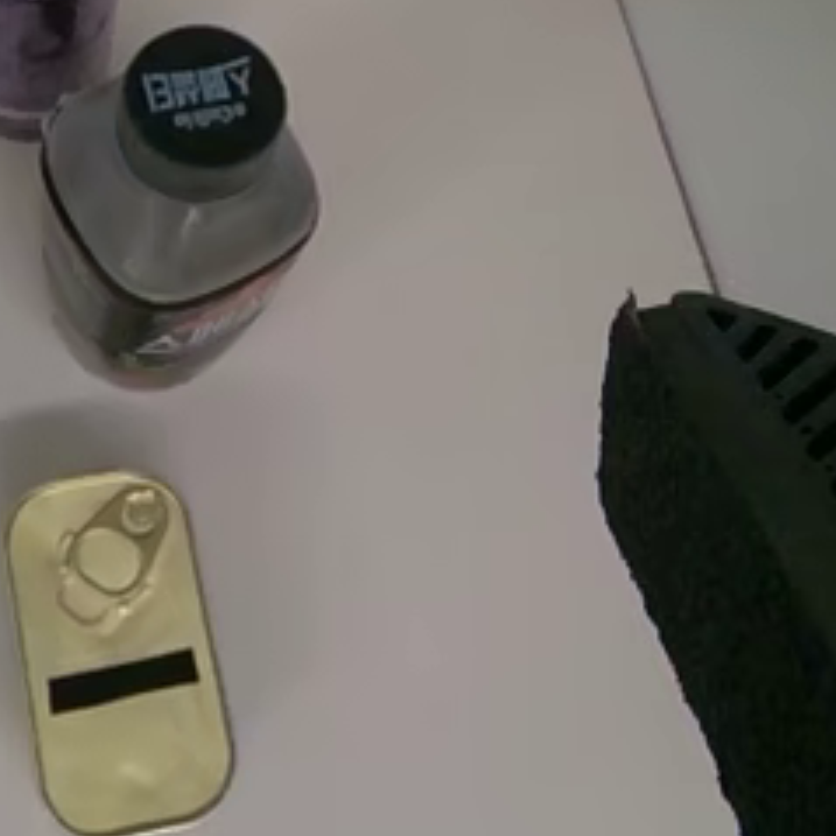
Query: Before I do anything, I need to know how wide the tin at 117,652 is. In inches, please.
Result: Around 2.1 in across.
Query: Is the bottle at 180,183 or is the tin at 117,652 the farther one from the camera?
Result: I'd go with the tin.
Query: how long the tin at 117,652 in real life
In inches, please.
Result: My estimate is 3.9 in.
